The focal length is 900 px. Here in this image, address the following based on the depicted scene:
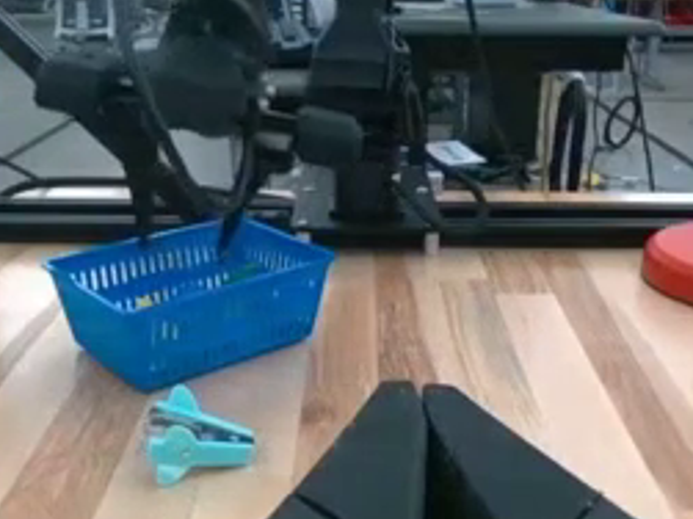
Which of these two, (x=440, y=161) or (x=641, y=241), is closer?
(x=641, y=241)

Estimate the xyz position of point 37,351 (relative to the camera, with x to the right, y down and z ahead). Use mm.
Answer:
(-195, 58, 563)

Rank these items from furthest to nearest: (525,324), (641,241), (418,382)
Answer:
(641,241) > (525,324) > (418,382)

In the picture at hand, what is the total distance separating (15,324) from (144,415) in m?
0.17

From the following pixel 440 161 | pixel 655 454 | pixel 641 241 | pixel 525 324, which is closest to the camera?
pixel 655 454

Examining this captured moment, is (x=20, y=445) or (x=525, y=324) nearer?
(x=20, y=445)

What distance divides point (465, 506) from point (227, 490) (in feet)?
1.18

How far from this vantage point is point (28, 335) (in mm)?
585

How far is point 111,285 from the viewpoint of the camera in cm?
58.3

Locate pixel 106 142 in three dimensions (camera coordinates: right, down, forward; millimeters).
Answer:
(-142, -69, 529)

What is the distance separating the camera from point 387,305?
2.098 ft

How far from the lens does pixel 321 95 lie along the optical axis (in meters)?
0.71

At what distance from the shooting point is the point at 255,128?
509 millimetres

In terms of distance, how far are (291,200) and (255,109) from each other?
1.083ft

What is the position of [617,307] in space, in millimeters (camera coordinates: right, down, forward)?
(191, 34, 635)

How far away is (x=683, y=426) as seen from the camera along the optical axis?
1.576 ft

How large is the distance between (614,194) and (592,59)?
1.370 feet

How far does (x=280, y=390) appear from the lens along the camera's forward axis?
1.695 ft

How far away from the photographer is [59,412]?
490 millimetres

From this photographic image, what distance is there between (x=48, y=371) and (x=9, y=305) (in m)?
0.12

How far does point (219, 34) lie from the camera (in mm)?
487

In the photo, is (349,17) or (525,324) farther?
(349,17)

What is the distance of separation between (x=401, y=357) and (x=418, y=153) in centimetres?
28.2
